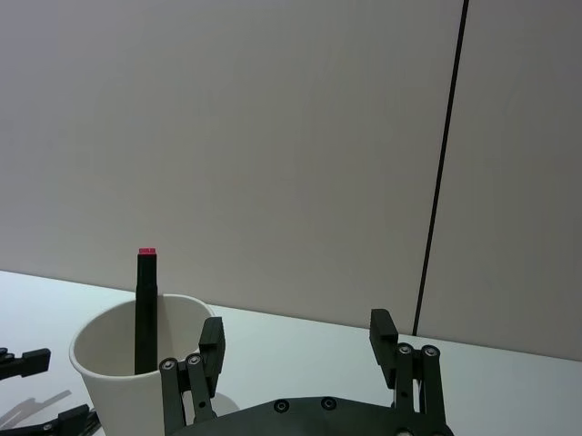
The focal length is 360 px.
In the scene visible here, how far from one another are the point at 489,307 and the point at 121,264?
1.486ft

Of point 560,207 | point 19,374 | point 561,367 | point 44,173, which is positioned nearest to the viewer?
point 19,374

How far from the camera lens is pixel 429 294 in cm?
38.2

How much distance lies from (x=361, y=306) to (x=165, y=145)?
0.949ft

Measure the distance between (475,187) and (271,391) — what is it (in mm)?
273

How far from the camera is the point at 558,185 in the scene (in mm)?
314

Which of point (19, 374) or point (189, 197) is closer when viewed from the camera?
point (19, 374)

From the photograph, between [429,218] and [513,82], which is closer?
[513,82]

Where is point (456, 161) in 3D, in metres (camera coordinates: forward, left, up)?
(0.330, -0.155, 0.053)

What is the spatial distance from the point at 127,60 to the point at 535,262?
463 millimetres

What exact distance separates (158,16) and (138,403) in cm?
34.8

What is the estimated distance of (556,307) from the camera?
1.154 feet

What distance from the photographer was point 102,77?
39.6 centimetres

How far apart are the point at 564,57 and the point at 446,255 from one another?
0.636 ft

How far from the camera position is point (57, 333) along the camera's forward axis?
410mm

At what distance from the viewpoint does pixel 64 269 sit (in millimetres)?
516

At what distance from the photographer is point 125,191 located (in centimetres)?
44.2

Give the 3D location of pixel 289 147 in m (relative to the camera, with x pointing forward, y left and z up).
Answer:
(0.368, -0.001, 0.073)

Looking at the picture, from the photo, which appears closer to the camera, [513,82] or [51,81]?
[513,82]

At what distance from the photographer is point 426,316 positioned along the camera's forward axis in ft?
1.29

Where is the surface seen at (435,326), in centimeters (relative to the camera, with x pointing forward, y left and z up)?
(39.4, -16.2, -12.0)

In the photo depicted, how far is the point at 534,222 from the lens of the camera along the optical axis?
0.33 meters

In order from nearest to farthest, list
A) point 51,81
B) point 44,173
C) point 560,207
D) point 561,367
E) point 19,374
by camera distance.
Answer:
1. point 19,374
2. point 560,207
3. point 561,367
4. point 51,81
5. point 44,173
